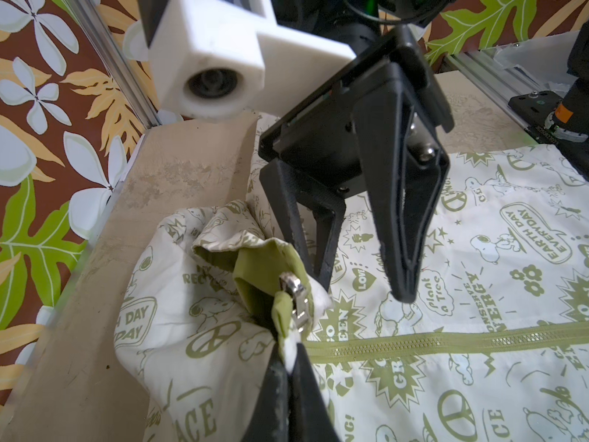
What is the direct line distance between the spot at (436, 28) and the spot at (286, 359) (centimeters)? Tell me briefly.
About 70.3cm apart.
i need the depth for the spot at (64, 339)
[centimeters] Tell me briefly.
Maybe 29.7cm.
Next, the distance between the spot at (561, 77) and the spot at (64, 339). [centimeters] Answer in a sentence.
It's about 88.7cm.
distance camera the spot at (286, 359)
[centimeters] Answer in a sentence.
I'd estimate 8.3cm.
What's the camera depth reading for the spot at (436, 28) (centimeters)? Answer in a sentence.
I'd estimate 54.2cm.
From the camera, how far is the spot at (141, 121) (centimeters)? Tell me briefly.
Roughly 60.6cm from the viewpoint.
